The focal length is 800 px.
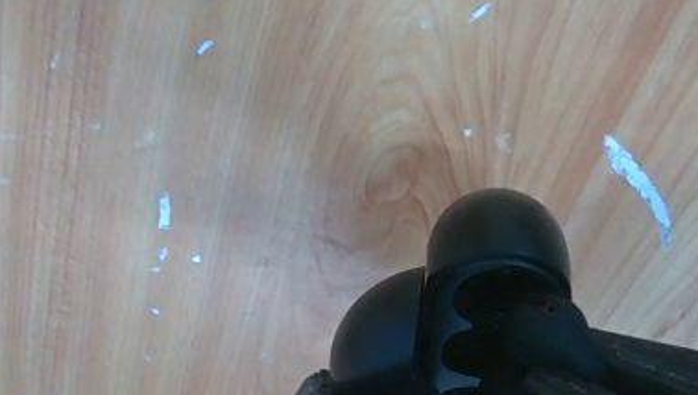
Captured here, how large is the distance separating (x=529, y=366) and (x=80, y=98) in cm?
10.5

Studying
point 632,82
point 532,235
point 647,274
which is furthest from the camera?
point 647,274

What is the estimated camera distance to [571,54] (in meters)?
0.164

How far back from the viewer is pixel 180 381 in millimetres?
200

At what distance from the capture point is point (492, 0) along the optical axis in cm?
16.0

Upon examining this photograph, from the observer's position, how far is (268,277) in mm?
187

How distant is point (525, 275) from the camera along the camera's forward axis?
0.402 ft

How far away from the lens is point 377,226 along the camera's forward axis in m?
0.181

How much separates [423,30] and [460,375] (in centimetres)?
7.0

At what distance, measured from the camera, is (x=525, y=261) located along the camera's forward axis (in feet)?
0.399

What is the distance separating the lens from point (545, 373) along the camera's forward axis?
0.117 metres

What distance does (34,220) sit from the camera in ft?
0.587

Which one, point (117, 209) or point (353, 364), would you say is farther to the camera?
point (117, 209)

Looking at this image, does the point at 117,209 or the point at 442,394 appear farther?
the point at 117,209

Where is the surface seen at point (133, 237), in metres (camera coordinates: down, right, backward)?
(0.009, -0.048, -0.181)

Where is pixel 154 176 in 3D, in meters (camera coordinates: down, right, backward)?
(-0.004, -0.041, -0.175)

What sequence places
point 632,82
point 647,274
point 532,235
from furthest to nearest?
point 647,274
point 632,82
point 532,235

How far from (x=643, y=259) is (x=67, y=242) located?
0.133 metres

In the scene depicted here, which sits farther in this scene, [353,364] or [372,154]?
[372,154]

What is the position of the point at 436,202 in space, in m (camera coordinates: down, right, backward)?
(0.001, 0.020, -0.179)

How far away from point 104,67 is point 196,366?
76 mm

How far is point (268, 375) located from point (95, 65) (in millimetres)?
85
